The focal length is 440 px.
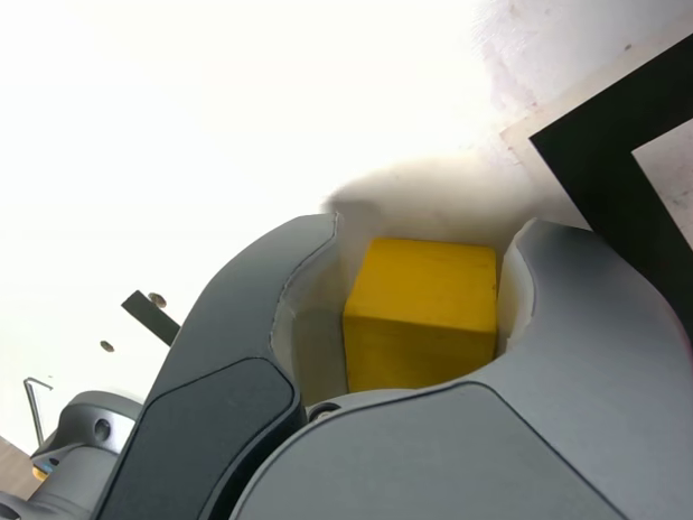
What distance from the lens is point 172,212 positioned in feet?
0.56

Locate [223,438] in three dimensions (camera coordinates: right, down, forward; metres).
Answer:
(-0.018, 0.026, 0.064)

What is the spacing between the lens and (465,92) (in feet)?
0.38

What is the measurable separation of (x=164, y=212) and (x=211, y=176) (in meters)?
0.03

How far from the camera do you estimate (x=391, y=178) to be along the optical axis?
13.7 centimetres

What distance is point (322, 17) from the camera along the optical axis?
11.6 cm

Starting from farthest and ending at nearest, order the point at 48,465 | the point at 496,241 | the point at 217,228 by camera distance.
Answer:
the point at 48,465 → the point at 217,228 → the point at 496,241

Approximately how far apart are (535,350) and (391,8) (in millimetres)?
91

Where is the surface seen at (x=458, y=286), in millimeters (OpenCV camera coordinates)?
(30, 7, 118)

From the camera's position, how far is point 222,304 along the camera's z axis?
0.288 ft

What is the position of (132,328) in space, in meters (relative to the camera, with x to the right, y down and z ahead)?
(-0.111, 0.036, 0.223)

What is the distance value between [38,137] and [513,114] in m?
0.17

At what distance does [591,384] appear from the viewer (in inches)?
2.43

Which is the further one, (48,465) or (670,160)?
(48,465)

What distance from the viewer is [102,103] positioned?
150 mm

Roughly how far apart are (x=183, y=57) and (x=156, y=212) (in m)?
0.06

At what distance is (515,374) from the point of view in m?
0.06

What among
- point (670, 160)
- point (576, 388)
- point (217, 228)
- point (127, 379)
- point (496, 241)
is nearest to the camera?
point (576, 388)

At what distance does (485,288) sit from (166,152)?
4.63 inches

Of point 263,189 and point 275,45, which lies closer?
point 275,45

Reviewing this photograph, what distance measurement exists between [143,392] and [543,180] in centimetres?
24.4

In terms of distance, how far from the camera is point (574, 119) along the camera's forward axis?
0.11 m

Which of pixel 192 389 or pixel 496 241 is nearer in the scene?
pixel 192 389
